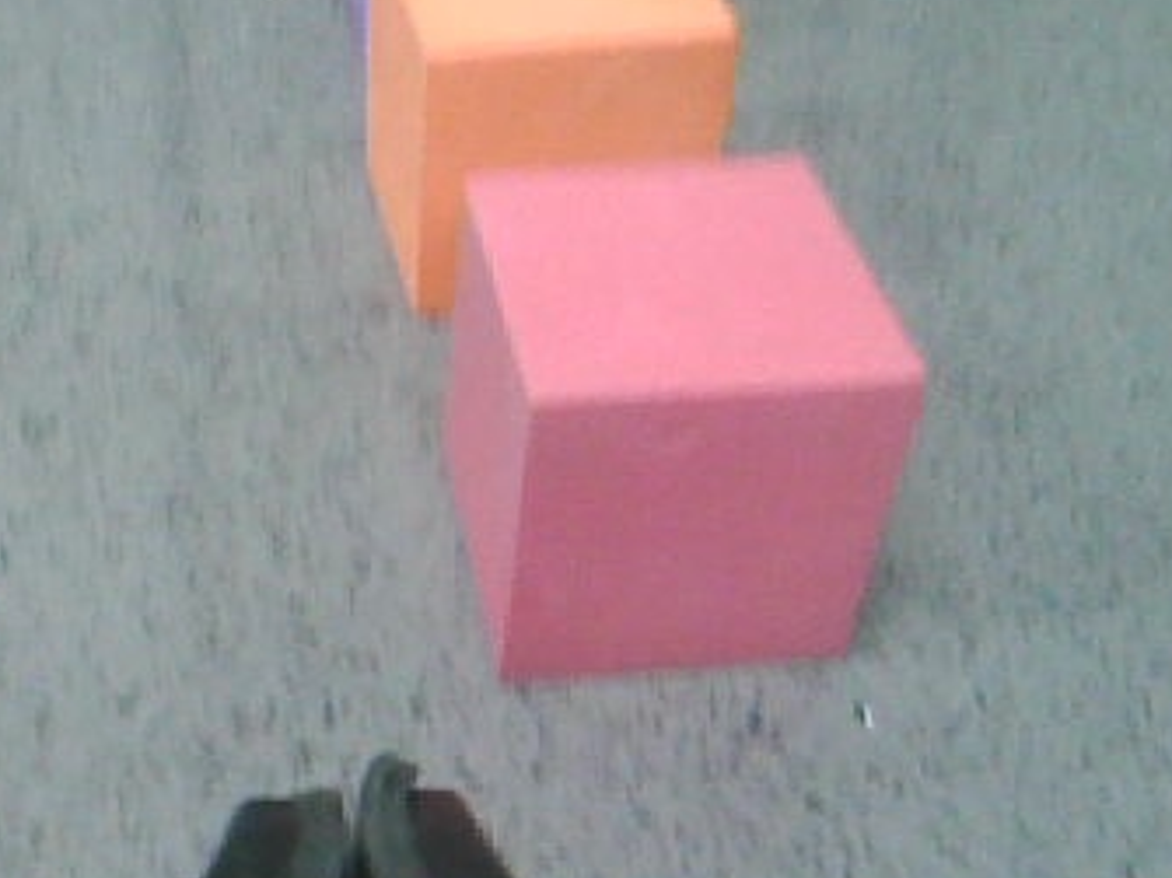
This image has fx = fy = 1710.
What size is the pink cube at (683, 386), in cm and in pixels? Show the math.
Real size ≈ 8.4 cm
Edge pixels: (669, 164), (702, 666)
Size in pixels = √((702 − 669)² + (666 − 164)²) = 503 px
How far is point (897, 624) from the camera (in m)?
0.297
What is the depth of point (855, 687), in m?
0.286
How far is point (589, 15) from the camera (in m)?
0.330
